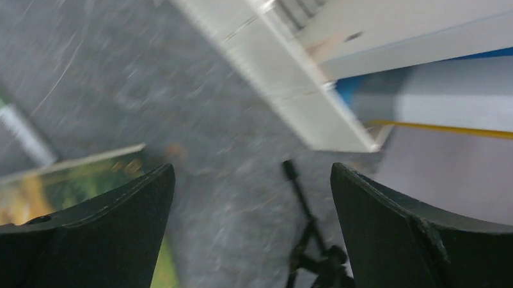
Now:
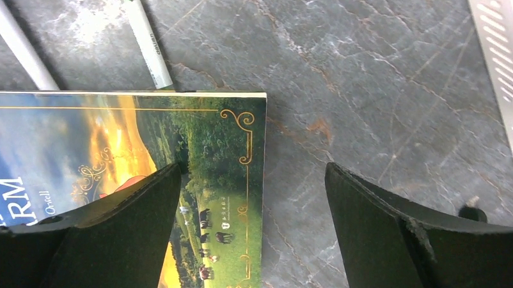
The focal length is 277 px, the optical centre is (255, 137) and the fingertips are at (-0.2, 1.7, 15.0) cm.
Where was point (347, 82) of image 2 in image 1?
[176, 115]
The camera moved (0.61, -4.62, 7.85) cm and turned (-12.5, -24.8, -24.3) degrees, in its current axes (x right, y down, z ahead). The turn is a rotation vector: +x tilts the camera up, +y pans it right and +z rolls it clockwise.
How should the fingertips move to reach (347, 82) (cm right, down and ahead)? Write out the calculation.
In image 1: (176, 115)
Lens distortion: small
Corrected for the turn = (176, 115) rotated by (12.5, 24.8, 24.3) degrees = (324, 48)
Shift in y = 48 - 82 = -34 px
Pixels from centre = 48 - 137 = -89 px
Depth = (focal length × move down - pixels from centre × move ahead) / shift = (277 × (-4.62) - (-89) × 7.85) / (-34) = (-1279.74 - (-698.65)) / (-34) = -581.09 / (-34) = 17.1 cm
Right of the camera = (x - centre x) × depth / focal length = (347 - 255) × 17.1 / 277 = 5.7 cm
Down from the camera = (y - centre y) × depth / focal length = (82 - 137) × 17.1 / 277 = -3.4 cm
Offset = (right, down, depth) - fingertips = (5.7, -3.4, 17.1) - (-0.2, 1.7, 15.0) = (5.9, -5.1, 2.1) cm
Between the fingers? no
